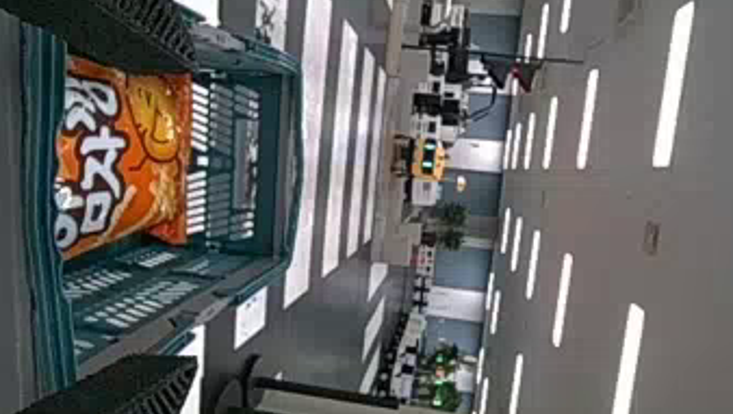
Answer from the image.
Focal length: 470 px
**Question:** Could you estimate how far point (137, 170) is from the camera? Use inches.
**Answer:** 14.2 inches

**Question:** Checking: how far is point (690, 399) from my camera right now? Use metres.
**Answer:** 2.897 metres

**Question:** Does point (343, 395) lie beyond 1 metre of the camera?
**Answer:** Yep

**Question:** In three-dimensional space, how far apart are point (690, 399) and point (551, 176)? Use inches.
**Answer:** 202.6 inches

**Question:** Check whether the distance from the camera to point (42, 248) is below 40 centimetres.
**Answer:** Yep

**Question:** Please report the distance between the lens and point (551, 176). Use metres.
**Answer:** 7.646 metres

